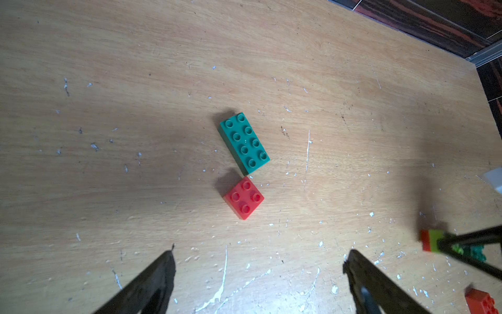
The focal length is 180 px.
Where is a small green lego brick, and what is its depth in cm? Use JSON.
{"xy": [236, 131], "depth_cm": 20.5}
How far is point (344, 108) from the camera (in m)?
0.30
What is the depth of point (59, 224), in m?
0.15
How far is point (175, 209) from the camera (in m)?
0.18
